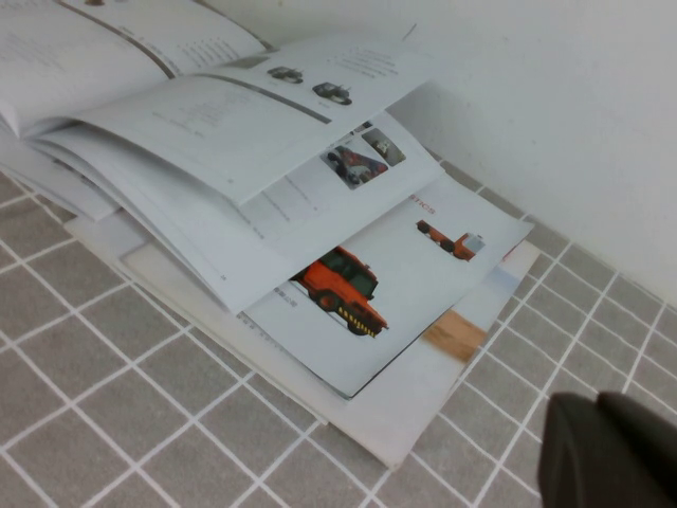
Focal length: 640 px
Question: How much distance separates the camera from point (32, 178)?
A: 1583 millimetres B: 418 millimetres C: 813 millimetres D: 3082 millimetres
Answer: B: 418 millimetres

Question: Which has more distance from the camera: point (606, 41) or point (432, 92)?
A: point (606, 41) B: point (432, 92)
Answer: B: point (432, 92)

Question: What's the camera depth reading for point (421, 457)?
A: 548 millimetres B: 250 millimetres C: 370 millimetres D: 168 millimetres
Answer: C: 370 millimetres

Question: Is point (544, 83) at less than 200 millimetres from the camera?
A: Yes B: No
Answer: B: No

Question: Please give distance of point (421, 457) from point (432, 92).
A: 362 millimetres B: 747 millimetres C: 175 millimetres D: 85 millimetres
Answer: A: 362 millimetres

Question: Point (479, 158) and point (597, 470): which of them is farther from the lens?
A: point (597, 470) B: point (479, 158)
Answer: B: point (479, 158)

